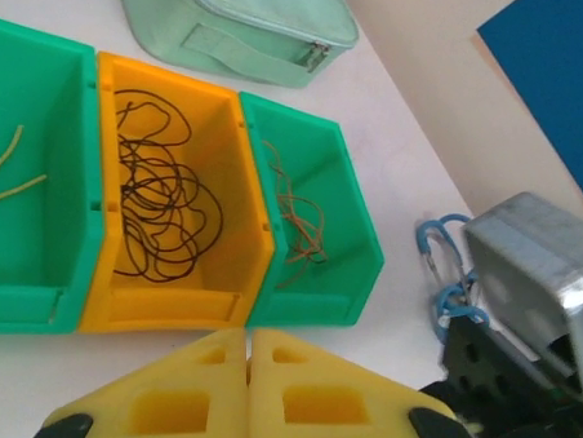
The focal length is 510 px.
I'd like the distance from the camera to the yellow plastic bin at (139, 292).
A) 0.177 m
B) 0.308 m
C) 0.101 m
B
